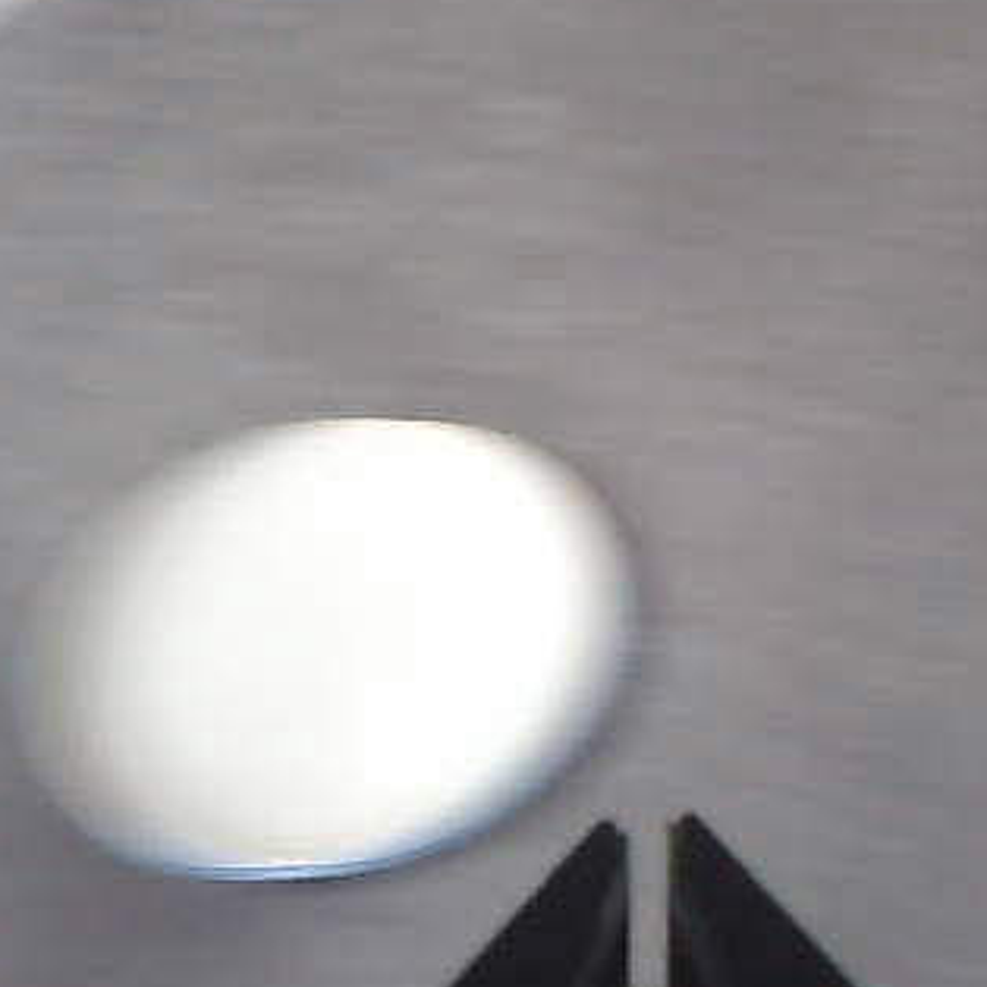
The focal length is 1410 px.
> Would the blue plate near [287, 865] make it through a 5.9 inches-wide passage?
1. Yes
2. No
2
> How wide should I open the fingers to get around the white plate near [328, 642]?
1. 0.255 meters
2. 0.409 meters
1
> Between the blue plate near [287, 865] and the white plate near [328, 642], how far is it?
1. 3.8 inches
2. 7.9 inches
1
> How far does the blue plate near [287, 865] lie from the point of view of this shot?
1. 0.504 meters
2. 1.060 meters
1
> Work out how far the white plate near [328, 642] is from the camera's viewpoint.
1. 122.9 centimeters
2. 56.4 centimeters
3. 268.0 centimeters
2
